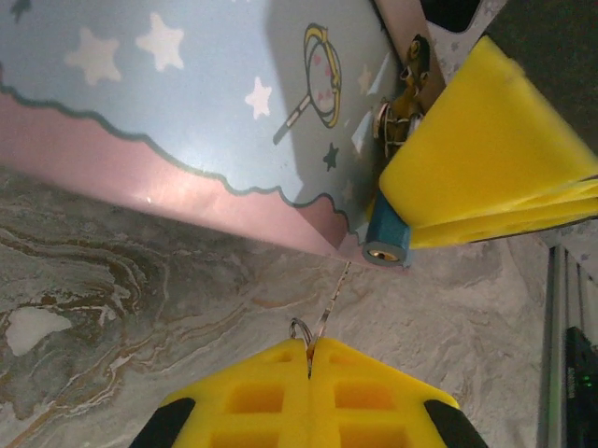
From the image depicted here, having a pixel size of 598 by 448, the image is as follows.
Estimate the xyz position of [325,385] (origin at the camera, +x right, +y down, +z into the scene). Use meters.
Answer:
(0.004, 0.030, 0.069)

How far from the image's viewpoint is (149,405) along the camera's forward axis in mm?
159

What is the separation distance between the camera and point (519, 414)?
0.305 m

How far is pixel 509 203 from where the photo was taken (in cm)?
7.8

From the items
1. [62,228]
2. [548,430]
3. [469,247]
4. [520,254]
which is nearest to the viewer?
[62,228]

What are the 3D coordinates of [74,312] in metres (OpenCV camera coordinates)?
(-0.102, 0.039, 0.161)

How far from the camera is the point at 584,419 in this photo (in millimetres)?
345

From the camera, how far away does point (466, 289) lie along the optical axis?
36.3cm

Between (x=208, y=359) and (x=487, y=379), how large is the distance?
244 mm

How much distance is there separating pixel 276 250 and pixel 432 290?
0.527 feet

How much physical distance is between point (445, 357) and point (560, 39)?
268 mm

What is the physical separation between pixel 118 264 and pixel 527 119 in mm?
182

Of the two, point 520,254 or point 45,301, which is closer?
point 45,301

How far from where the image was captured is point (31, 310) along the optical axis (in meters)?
0.153

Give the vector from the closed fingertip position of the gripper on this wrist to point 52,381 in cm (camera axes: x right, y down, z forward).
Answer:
(-10.1, 2.8, 5.2)

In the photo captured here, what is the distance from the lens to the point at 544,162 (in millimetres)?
70

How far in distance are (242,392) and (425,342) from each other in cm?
24.7

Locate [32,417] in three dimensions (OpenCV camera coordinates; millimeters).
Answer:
(-101, 72, 136)

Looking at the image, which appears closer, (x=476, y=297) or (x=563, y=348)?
(x=476, y=297)

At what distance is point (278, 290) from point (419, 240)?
14.1 centimetres

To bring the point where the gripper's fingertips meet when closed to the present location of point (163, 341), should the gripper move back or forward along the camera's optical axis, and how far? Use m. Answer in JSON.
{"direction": "forward", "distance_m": 0.083}

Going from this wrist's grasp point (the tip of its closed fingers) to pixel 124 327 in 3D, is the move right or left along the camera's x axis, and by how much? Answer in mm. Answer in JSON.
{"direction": "left", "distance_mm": 85}

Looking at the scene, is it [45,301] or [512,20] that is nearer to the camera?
[512,20]

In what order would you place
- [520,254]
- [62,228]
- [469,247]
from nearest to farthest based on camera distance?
1. [62,228]
2. [469,247]
3. [520,254]

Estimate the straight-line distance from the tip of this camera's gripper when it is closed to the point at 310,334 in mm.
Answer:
124

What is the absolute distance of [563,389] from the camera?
0.366m

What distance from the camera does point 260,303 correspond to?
0.219m
